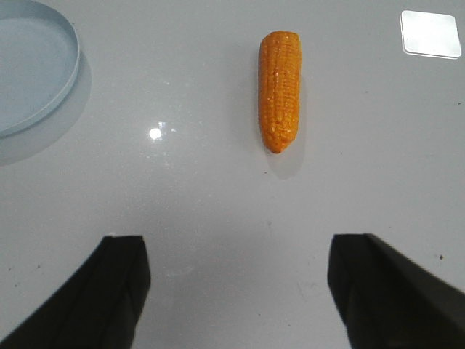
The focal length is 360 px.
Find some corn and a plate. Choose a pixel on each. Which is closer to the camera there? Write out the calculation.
Corn: pixel (280, 49), depth ≈ 35.9 cm
Plate: pixel (39, 43), depth ≈ 41.0 cm
Compare the depths: 35.9 < 41.0
Closer to the camera: corn
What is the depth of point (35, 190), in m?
0.332
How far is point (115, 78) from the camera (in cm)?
39.1
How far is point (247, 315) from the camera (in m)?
0.289
